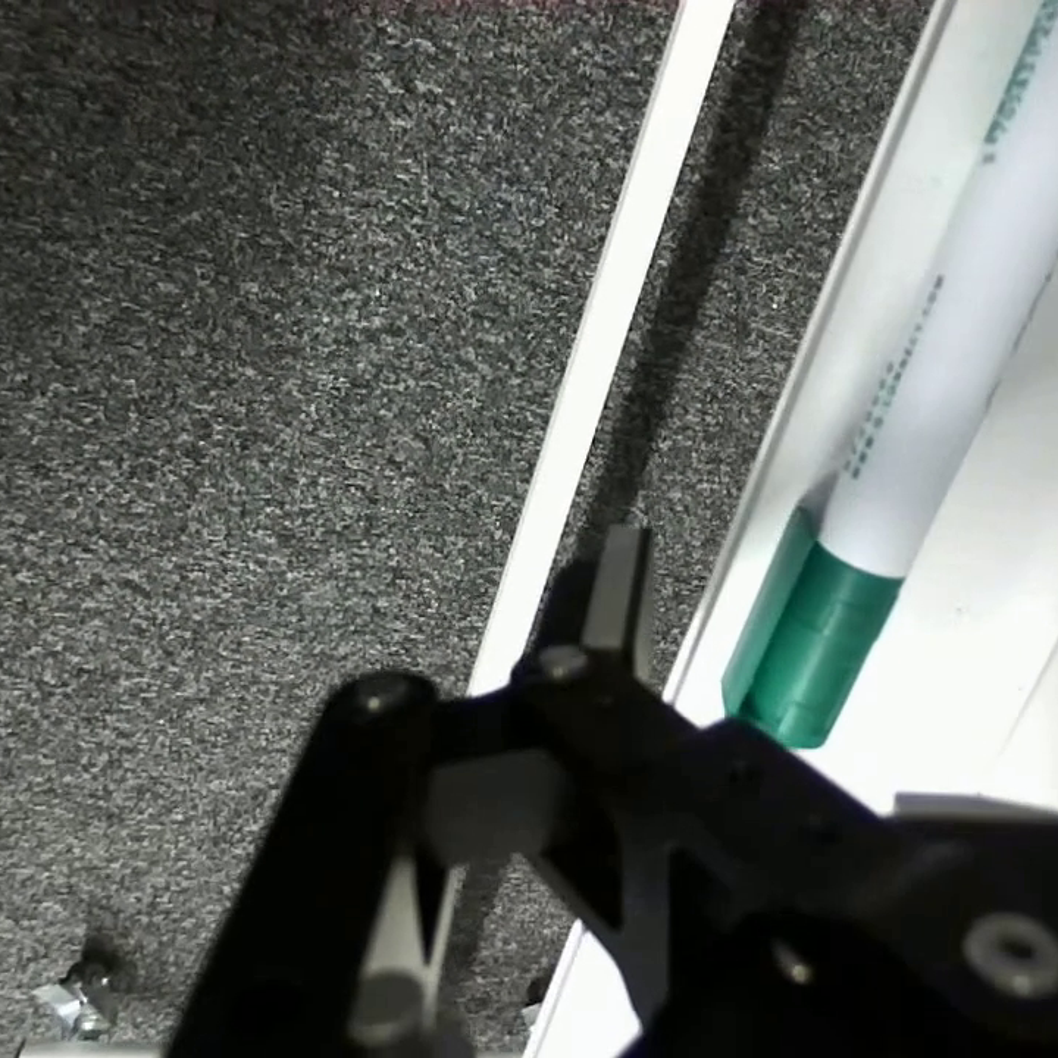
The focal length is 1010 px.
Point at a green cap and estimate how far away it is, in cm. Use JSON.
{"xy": [828, 632], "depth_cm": 16.4}
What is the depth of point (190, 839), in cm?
93.1
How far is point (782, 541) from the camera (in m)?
0.167
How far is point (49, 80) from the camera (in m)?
0.666
